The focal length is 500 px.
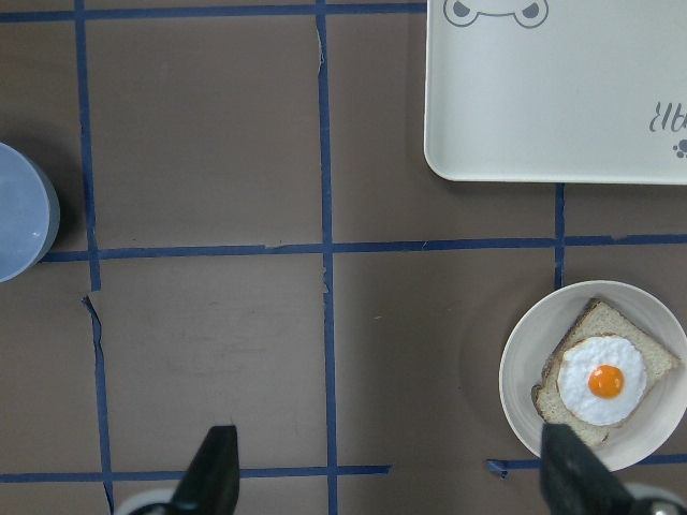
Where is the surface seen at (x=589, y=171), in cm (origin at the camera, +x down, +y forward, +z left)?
(-9.0, 50.8, -24.8)

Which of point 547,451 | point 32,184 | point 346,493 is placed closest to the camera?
point 547,451

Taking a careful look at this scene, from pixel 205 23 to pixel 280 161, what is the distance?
155mm

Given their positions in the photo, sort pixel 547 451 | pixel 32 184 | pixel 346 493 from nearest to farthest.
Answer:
pixel 547 451
pixel 32 184
pixel 346 493

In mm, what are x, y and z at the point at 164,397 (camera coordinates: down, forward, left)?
(145, 523, 191)

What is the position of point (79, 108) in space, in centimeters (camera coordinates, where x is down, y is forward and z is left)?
(-15.2, 50.0, 26.8)

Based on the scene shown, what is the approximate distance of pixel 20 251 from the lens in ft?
1.62

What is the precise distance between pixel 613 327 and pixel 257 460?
1.290 feet

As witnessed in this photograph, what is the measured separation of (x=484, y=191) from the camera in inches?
20.10

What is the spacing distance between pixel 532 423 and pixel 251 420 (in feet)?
0.96

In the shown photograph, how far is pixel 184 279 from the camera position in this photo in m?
0.51

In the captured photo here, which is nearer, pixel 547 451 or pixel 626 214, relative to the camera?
pixel 547 451

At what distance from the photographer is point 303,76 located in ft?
1.64

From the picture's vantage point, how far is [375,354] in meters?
0.52

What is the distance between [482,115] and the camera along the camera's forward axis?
0.50 m

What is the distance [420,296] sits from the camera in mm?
518

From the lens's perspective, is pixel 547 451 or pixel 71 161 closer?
pixel 547 451

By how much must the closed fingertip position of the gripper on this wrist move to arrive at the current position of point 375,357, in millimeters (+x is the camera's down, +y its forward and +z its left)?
(46, 362, -18)

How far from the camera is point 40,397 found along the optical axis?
0.52 meters

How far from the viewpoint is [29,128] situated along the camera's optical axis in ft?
1.64

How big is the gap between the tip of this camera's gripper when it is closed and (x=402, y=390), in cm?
37.6

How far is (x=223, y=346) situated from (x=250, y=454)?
0.394ft

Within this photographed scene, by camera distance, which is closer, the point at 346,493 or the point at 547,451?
the point at 547,451

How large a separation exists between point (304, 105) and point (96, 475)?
447mm

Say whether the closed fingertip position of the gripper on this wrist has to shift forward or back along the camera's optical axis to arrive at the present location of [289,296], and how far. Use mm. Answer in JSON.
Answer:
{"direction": "forward", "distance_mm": 356}

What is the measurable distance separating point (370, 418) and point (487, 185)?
27.3 cm

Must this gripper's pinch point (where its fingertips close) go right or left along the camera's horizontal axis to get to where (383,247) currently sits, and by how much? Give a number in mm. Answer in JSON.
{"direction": "right", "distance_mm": 26}
